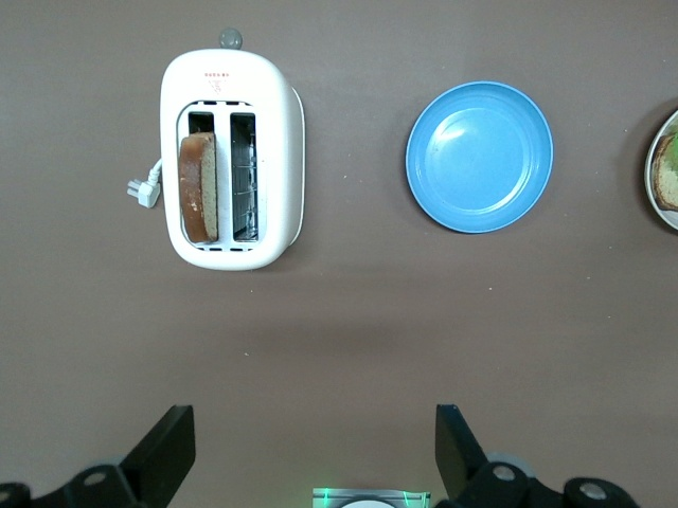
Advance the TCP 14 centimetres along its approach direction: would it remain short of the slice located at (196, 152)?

Yes.

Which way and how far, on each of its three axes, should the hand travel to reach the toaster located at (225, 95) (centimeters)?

About 10.4 centimetres to the left, 20.0 centimetres up and 25.1 centimetres forward.

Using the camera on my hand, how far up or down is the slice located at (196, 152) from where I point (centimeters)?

Just 13.8 centimetres up.

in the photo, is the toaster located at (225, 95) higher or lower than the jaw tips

The toaster located at (225, 95) is higher in the photo.

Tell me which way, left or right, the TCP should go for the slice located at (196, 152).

It's left for the slice located at (196, 152).

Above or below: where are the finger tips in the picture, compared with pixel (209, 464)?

In the picture, the finger tips are above pixel (209, 464).

